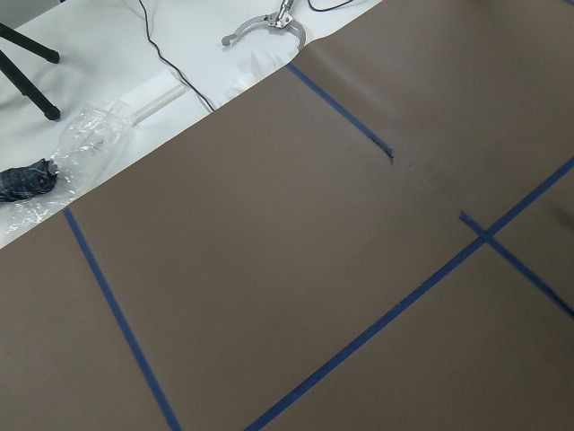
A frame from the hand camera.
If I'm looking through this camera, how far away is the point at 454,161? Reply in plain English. The camera sees the point at 454,161 at a depth of 0.549 m.
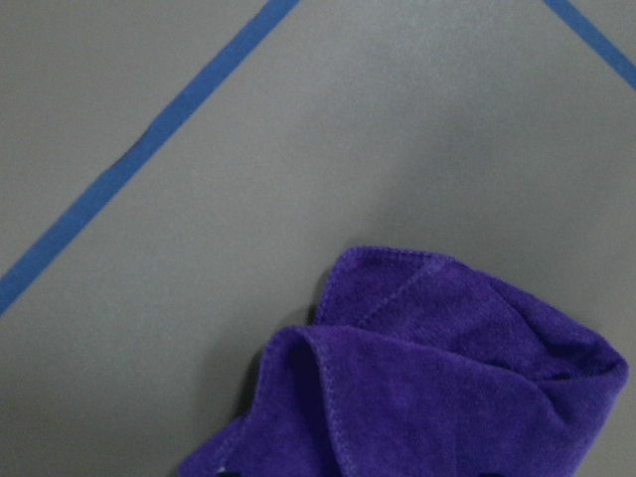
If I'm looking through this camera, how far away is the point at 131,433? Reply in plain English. The camera sees the point at 131,433 at a depth of 0.182 m.
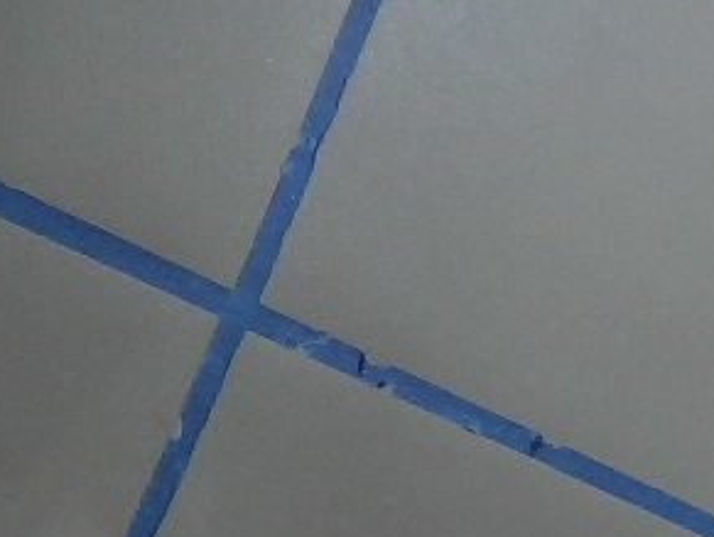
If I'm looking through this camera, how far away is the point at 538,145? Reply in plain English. The camera sees the point at 538,145 at a depth of 0.429 m.
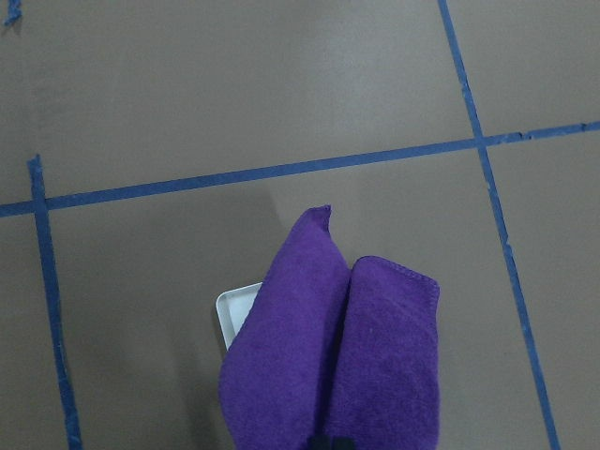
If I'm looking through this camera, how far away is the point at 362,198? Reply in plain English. The camera sees the point at 362,198 at a depth of 0.405 m.
